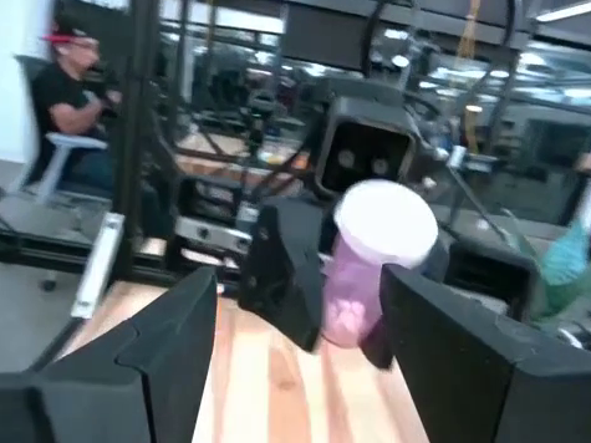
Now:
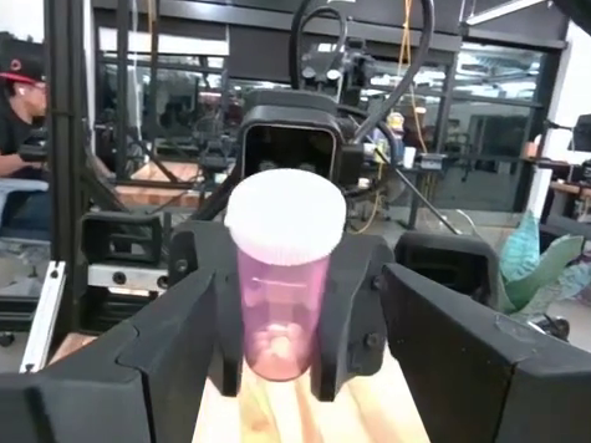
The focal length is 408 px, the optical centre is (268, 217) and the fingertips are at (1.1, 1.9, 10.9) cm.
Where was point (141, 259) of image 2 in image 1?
[221, 219]
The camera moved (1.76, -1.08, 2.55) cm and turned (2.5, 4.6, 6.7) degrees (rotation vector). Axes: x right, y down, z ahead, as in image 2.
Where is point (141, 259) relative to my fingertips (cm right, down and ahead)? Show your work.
In image 1: (221, 219)
Lens distortion: small
Without the rotation = (221, 219) rotated by (-2.5, -4.6, -6.7) degrees = (189, 244)
Disparity in x = 189 - 141 = 48 px
Pixels from centre = 189 - 268 = -79 px
Depth = (focal length * move right - pixels from centre * move ahead) / disparity = (408 * 1.76 - (-79) * 2.55) / 48 = (718.08 - (-201.45)) / 48 = 919.53 / 48 = 19.2 cm
Right of the camera = (x - centre x) * depth / focal length = (141 - 268) * 19.2 / 408 = -6.0 cm
Down from the camera = (y - centre y) * depth / focal length = (259 - 217) * 19.2 / 408 = 2.0 cm
From the fingertips = (right, down, depth) - fingertips = (-6.0, 2.0, 19.2) - (1.1, 1.9, 10.9) = (-7.1, 0.1, 8.3) cm
Is that point where the fingertips would close? no
